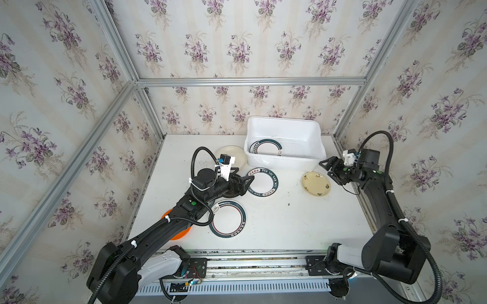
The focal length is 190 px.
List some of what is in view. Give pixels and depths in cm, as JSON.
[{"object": "aluminium frame", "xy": [363, 81], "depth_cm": 98.8}]
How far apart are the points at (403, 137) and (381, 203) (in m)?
0.491
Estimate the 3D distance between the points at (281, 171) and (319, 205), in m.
0.259
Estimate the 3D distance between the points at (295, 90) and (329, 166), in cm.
52.8
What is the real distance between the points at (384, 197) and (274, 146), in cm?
70.7
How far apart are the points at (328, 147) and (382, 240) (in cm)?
86.4
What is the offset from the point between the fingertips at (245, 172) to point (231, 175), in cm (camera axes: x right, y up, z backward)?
-5.9, -1.3, -2.1
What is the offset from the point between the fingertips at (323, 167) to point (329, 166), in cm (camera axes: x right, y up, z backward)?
-1.3, 1.2, 8.6
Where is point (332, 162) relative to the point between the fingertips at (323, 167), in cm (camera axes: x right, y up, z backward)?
-0.4, 3.1, 9.1
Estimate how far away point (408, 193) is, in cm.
76.8
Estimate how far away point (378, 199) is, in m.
0.503
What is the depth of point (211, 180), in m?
0.569
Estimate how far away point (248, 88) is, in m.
1.065
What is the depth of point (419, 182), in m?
0.726
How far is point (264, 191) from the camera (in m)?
0.962
